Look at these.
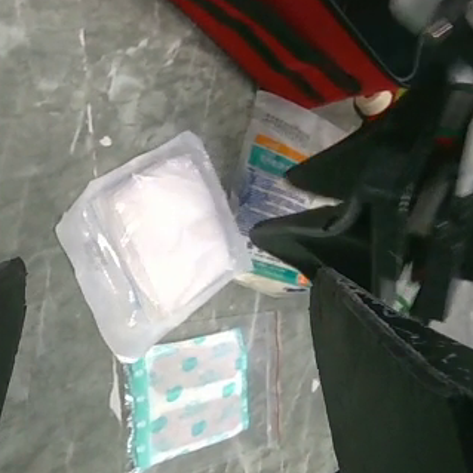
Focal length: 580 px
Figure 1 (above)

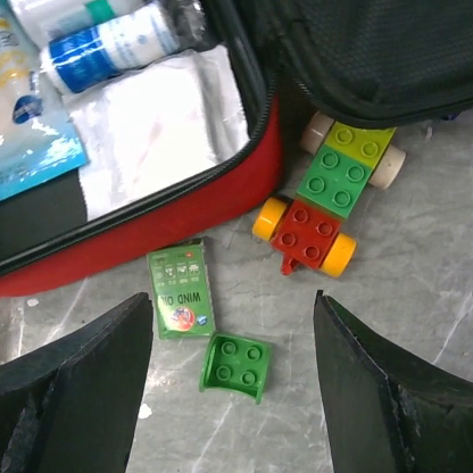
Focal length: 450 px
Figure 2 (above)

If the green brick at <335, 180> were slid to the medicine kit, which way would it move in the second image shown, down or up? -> Up
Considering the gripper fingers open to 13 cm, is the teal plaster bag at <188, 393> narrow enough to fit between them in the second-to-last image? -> Yes
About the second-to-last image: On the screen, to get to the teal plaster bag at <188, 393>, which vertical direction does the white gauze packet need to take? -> Down
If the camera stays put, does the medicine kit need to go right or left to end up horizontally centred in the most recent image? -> Left
